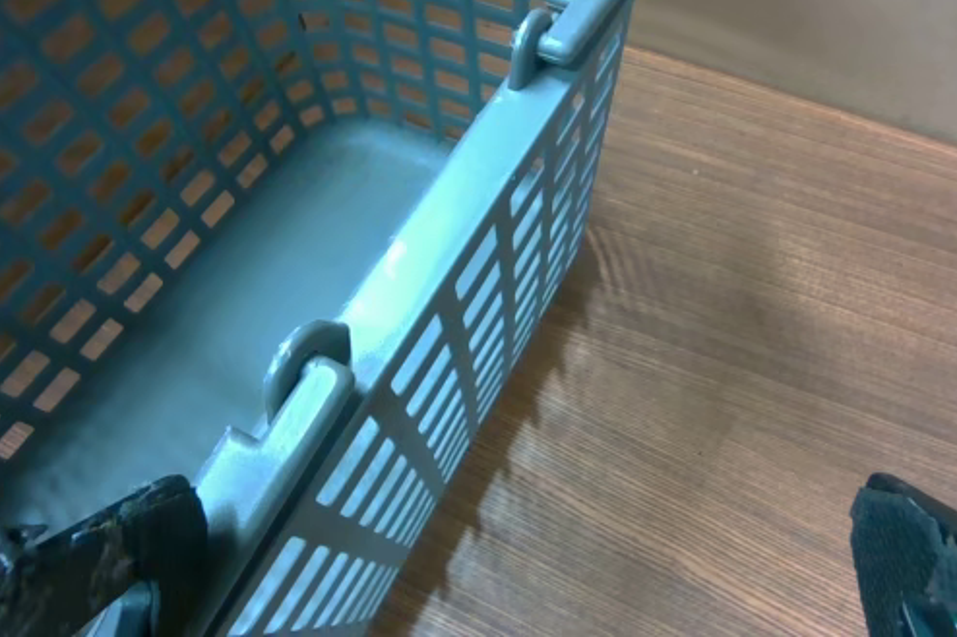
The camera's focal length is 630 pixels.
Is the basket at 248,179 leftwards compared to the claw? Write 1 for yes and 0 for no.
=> 1
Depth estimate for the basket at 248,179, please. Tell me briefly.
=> Estimated at 45.3 centimeters.
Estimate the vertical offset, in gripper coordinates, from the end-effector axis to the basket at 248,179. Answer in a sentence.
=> Move 5.5 centimeters down.
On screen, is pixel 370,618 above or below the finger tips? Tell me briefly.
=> In the image, pixel 370,618 is below the finger tips.
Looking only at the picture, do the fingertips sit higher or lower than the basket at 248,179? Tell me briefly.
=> In the picture, the fingertips appear lower than the basket at 248,179.
